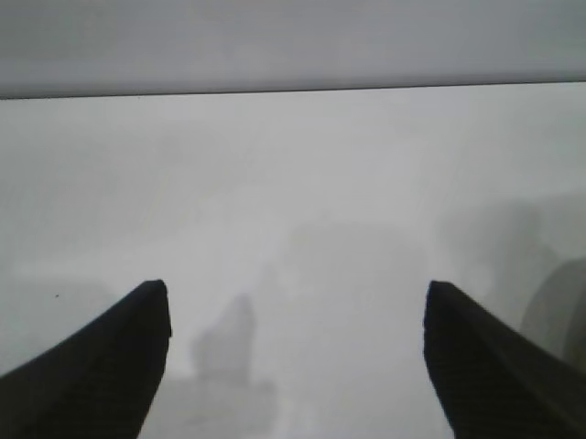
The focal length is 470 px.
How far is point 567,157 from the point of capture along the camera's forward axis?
1.380ft

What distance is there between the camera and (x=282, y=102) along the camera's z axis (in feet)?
1.11

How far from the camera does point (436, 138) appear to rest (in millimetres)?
376

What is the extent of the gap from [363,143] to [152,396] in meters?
0.27

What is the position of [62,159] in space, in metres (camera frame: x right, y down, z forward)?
(-0.135, -0.027, 0.272)

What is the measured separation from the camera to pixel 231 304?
277 millimetres

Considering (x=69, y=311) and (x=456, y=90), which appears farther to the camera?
(x=456, y=90)

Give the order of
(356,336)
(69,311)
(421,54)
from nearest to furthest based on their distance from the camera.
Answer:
(69,311), (356,336), (421,54)

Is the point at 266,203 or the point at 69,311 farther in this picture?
the point at 266,203

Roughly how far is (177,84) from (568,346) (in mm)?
336

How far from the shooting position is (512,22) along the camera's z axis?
0.36 metres

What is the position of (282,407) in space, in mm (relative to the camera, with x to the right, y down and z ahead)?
(-9, 113, 268)

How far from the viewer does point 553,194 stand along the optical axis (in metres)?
0.40

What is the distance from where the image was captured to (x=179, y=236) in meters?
0.28

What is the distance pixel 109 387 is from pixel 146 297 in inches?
0.91

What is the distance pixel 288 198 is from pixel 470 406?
0.23 meters

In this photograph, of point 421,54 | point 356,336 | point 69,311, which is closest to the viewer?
point 69,311

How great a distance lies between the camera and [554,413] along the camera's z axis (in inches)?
2.67

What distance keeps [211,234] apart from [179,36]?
0.386 feet

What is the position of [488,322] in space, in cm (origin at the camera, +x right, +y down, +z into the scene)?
(3.9, 2.4, 9.8)

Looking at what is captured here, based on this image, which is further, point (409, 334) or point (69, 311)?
point (409, 334)

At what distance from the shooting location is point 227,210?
0.971 ft

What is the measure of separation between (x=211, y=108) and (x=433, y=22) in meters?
0.17
